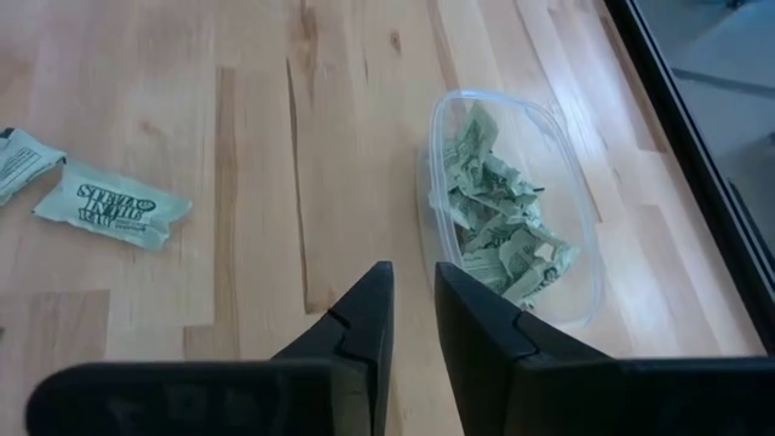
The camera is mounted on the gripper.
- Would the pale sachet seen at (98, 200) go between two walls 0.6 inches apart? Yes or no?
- no
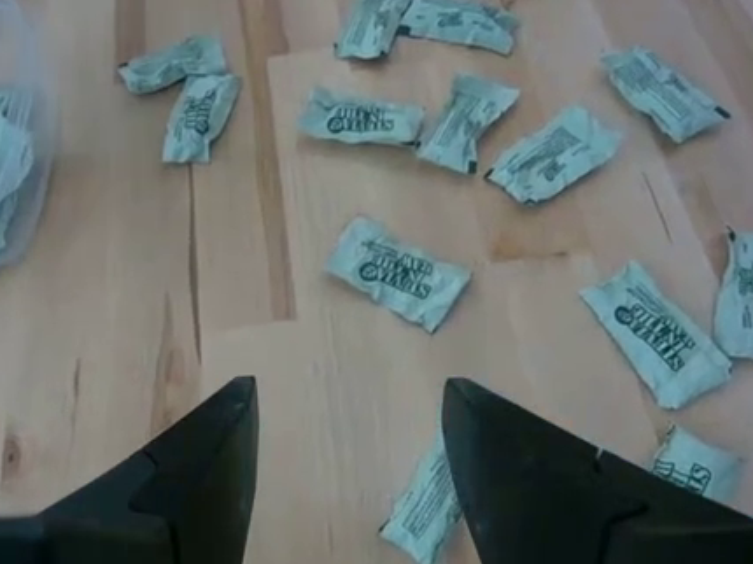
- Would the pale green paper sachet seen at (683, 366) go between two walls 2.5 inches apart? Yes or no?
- yes
